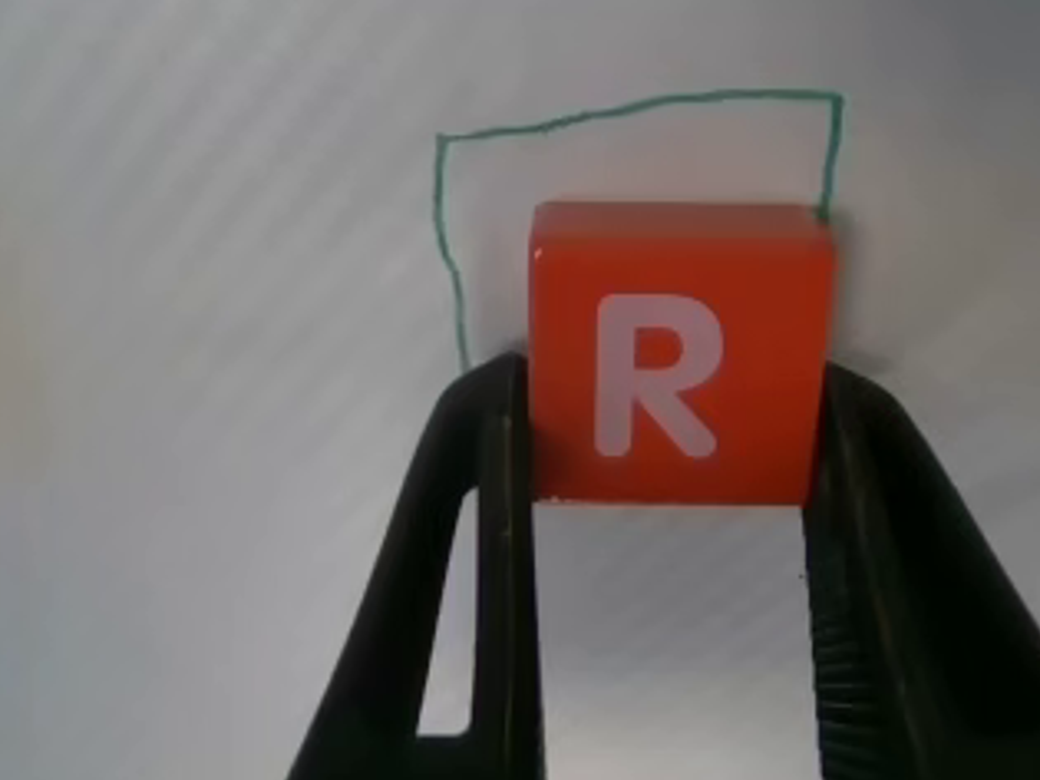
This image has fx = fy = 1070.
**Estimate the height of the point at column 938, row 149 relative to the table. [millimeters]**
Roughly 0mm.

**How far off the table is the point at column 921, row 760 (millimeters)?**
Roughly 58mm.

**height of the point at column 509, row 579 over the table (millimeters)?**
Roughly 39mm.

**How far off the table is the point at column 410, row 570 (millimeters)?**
Roughly 37mm.

